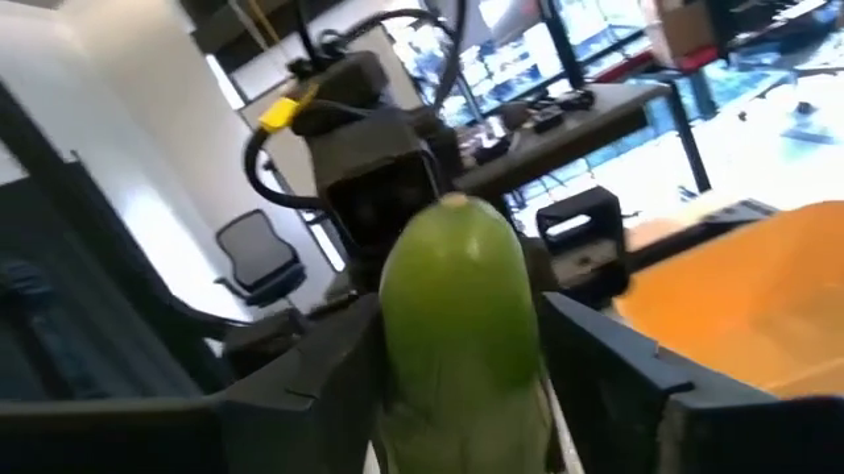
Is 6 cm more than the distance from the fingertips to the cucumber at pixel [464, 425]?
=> Yes
